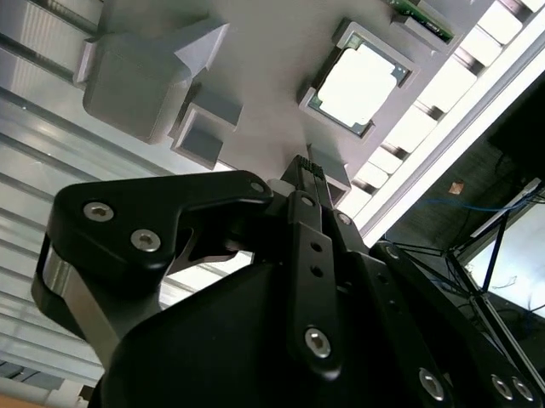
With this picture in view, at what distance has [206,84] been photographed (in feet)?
0.800

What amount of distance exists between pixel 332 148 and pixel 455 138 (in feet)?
0.329

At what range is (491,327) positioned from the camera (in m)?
1.027

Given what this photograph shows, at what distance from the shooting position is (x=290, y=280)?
0.080 metres

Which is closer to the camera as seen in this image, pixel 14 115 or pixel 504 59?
pixel 504 59

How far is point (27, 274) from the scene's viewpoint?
0.355m

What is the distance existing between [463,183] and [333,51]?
1220mm

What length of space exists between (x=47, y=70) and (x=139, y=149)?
0.084m

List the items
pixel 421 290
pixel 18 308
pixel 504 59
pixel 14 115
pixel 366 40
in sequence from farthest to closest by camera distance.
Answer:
pixel 18 308, pixel 14 115, pixel 504 59, pixel 366 40, pixel 421 290

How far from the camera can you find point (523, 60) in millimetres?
239

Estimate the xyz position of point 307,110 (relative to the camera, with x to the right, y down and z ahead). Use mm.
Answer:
(26, -66, 240)

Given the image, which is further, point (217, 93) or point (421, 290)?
point (217, 93)

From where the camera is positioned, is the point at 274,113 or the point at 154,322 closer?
the point at 154,322

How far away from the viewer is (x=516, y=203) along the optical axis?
98.0 cm

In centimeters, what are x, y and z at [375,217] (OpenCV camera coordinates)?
(9.6, 1.4, 31.2)

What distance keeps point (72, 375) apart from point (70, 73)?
409 mm

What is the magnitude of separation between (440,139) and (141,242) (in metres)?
0.262

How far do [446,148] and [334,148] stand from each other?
0.094m

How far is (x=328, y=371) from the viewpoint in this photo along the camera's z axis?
0.061 m

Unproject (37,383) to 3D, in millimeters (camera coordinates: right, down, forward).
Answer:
(-573, 446, 817)

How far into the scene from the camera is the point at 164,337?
0.197 feet

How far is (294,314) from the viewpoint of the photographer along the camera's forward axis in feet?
0.227

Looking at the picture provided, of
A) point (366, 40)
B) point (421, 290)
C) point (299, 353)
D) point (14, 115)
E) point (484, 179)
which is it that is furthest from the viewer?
point (484, 179)
